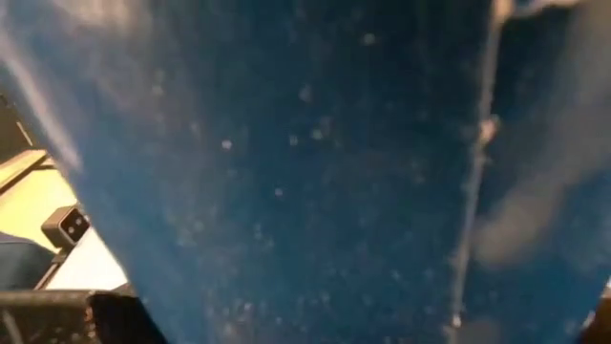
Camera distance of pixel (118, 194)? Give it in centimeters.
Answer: around 4.8 cm
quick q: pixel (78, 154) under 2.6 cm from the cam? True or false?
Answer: false
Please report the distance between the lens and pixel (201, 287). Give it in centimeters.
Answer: around 5.3 cm
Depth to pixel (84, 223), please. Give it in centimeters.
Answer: around 46.3 cm
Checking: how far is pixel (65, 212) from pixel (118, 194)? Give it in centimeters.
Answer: around 49.9 cm
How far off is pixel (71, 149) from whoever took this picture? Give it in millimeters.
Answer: around 46 mm
